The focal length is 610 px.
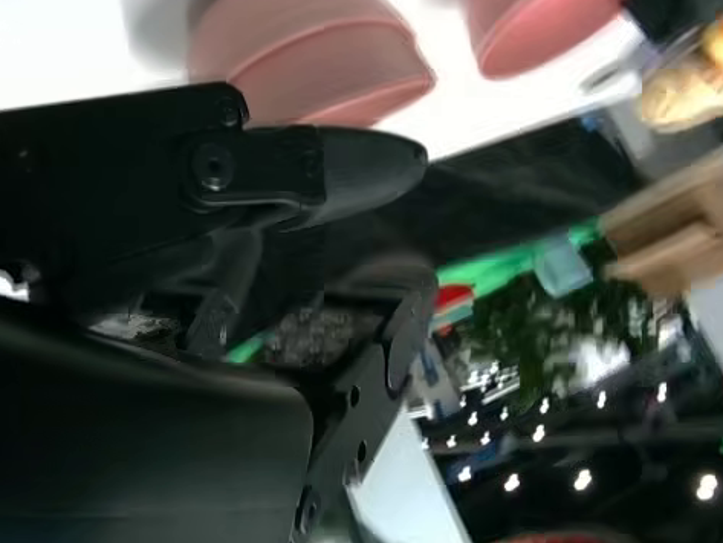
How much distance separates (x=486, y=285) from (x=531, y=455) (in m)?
5.029

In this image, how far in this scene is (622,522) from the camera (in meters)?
4.712

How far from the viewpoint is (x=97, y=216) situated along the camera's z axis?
0.249ft

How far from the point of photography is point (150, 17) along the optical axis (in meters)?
0.272

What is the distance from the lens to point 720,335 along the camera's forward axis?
85.81 inches

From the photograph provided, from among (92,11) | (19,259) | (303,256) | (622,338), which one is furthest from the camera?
(622,338)

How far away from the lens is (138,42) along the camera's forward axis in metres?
0.285

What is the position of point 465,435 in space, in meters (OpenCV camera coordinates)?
(0.974, 1.540, 5.822)

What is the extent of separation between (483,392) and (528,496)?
3.263 ft

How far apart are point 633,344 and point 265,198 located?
3.993m

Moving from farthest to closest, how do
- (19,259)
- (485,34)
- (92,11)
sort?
(485,34) > (92,11) > (19,259)

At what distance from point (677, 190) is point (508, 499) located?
4.560 meters

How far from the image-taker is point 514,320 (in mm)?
3595

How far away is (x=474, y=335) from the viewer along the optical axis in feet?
12.055

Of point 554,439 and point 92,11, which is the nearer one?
point 92,11

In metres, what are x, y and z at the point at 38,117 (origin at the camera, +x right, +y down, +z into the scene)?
(-0.040, -0.019, 0.071)

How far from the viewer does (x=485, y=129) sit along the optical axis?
66.2 cm

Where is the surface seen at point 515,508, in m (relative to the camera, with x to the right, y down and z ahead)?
(1.408, 2.170, 5.688)

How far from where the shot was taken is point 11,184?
0.227 feet

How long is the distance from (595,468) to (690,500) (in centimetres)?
99.8

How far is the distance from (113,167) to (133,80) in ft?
0.868

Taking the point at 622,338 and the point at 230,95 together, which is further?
the point at 622,338
